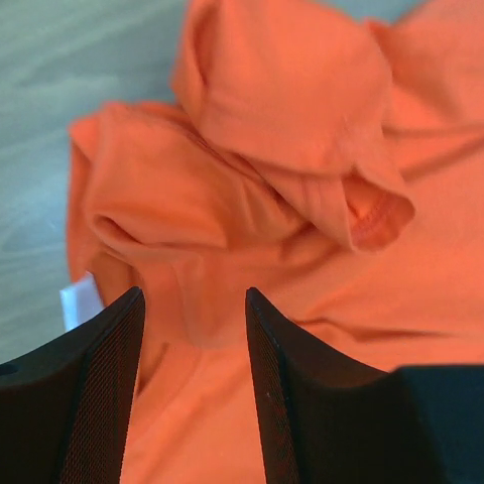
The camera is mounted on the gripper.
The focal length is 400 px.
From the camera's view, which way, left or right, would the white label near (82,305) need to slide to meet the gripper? right
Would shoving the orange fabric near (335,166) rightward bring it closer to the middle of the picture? no
